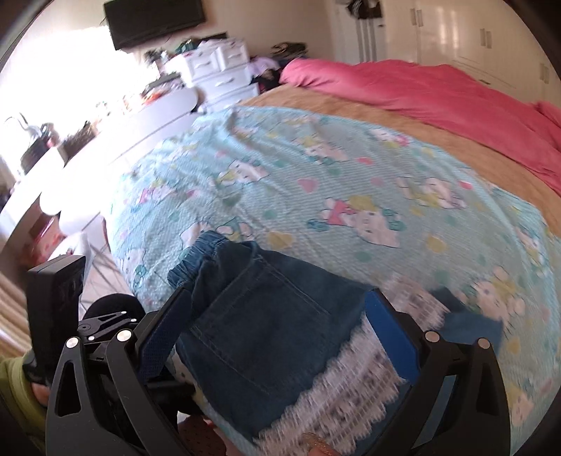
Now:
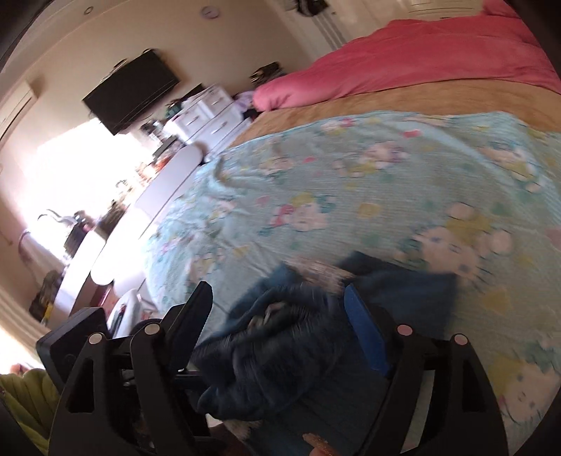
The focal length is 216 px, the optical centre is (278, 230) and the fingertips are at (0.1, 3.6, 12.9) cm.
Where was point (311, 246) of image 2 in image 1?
[382, 263]
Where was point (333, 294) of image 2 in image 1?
[431, 324]
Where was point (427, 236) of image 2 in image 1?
[481, 287]
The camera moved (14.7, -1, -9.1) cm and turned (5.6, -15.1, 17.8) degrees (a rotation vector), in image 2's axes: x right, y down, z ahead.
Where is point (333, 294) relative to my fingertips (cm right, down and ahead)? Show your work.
In image 1: (431, 324)
Lens distortion: too large to triangulate
Depth by eye ≈ 18.3 cm
Right of the camera ≈ 4.9 cm
Down from the camera ≈ 5.7 cm
From the fingertips = (right, down, depth) - fingertips = (4.9, 5.7, 18.3) - (0.1, 3.6, 12.9) = (4.8, 2.1, 5.4) cm
Between the fingers? no
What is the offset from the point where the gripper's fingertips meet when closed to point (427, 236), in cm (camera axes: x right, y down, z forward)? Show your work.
In image 1: (481, 287)
Lens distortion: too large to triangulate
Depth by eye ≈ 18.8 cm
Right of the camera ≈ 15.7 cm
Down from the camera ≈ 0.6 cm
From the fingertips = (right, down, depth) - fingertips = (15.7, 0.6, 18.8) - (0.1, 3.6, 12.9) = (15.6, -3.0, 5.9) cm
Between the fingers? no
